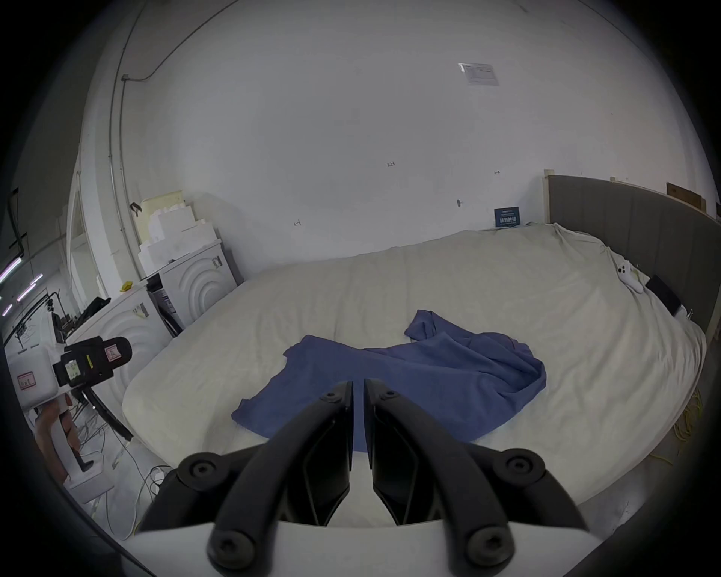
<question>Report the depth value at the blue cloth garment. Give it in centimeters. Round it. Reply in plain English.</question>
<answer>Estimated at 30 cm.</answer>
